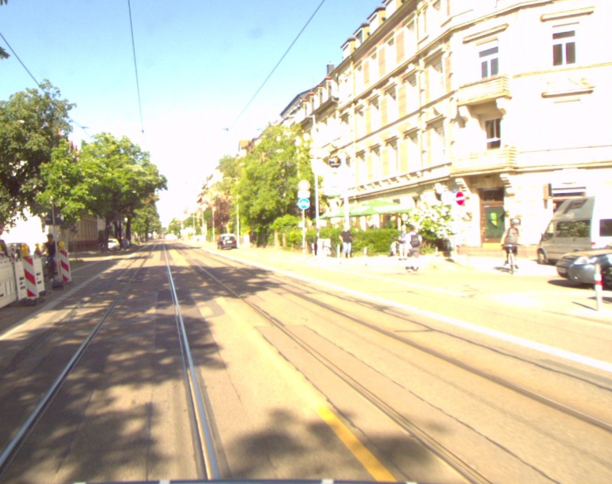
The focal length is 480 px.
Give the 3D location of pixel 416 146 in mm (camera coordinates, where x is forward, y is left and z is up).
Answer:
(33640, -6252, 6012)

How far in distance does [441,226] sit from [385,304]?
1631cm

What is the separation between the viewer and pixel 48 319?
912 cm

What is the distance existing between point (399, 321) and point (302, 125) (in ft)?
123

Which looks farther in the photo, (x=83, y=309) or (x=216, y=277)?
(x=216, y=277)

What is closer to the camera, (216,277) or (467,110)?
(216,277)

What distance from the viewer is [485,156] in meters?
26.8

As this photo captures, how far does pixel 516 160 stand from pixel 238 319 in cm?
2067

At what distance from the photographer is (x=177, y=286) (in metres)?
15.2

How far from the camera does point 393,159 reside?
119 ft

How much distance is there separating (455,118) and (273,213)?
746 inches

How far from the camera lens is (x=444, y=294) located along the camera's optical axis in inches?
593

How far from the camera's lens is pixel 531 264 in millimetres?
26391

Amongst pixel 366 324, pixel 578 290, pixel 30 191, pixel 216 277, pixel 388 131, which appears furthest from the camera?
pixel 388 131

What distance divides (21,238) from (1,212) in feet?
59.9

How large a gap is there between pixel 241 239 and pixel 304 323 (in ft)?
177

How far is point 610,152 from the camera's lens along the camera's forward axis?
87.1 feet

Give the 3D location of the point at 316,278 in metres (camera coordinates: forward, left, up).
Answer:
(19.41, -0.14, -1.37)

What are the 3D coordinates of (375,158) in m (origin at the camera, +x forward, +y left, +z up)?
(38.66, -4.41, 6.21)

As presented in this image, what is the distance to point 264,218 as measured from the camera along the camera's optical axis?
1726 inches

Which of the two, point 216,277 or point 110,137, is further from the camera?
point 110,137

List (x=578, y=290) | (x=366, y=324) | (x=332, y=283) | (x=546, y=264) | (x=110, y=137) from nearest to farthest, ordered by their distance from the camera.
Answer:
1. (x=366, y=324)
2. (x=578, y=290)
3. (x=332, y=283)
4. (x=546, y=264)
5. (x=110, y=137)

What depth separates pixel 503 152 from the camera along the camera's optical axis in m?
27.0
